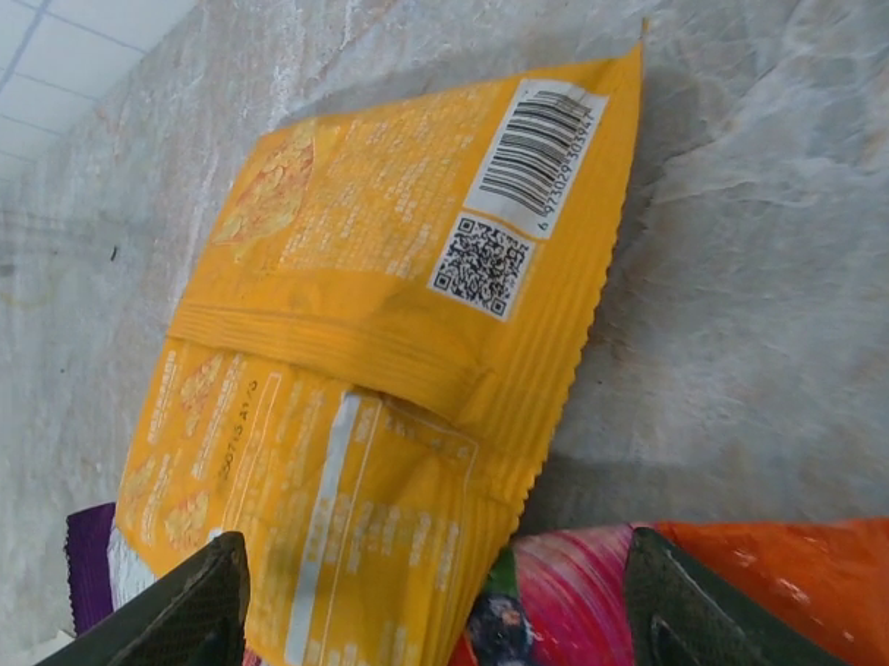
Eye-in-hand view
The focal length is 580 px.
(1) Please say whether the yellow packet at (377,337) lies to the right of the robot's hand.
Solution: No
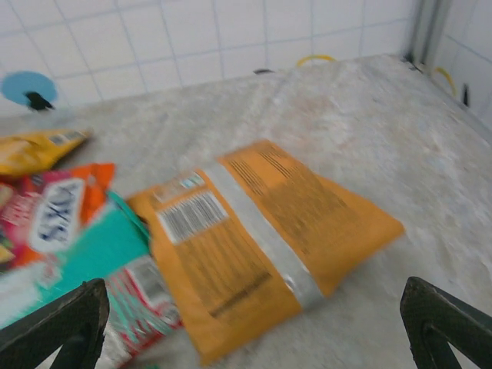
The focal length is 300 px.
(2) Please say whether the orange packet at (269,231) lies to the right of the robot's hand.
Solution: Yes
